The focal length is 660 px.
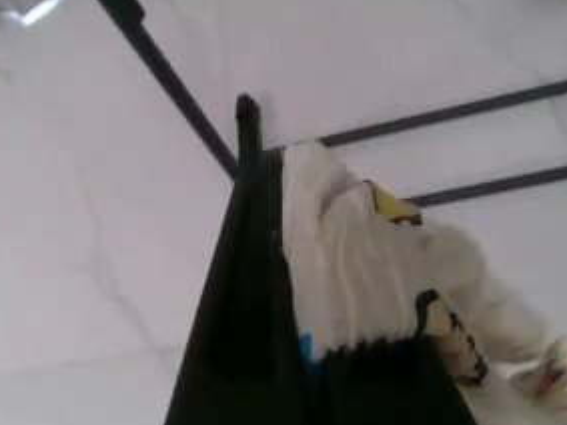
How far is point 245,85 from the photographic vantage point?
1206 mm

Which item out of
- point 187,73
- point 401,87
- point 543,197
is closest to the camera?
point 543,197

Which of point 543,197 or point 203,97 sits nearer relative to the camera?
point 543,197

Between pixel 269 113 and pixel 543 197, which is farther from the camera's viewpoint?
pixel 269 113

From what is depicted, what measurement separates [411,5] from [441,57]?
132 mm

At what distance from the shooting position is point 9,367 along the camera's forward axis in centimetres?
108.6

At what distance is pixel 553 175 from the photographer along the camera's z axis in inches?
38.52

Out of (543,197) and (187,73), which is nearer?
(543,197)

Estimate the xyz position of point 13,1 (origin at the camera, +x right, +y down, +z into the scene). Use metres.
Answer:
(-0.619, -0.484, 1.432)

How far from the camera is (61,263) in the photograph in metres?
1.148

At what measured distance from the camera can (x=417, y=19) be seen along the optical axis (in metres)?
1.162

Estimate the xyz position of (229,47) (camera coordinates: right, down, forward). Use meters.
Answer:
(-0.106, -0.321, 1.254)

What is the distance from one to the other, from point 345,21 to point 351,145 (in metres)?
0.267

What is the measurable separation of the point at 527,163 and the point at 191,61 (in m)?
0.645

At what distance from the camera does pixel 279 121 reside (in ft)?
3.772

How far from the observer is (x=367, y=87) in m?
1.130

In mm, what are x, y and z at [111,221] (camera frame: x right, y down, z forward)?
(-311, 16, 1157)

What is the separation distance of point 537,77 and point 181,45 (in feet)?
2.163

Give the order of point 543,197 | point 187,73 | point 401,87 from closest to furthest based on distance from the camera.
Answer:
point 543,197 < point 401,87 < point 187,73

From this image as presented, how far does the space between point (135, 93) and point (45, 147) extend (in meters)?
0.212

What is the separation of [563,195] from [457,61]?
0.289 metres

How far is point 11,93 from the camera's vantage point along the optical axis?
136.6cm

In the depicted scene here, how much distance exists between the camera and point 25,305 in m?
1.131
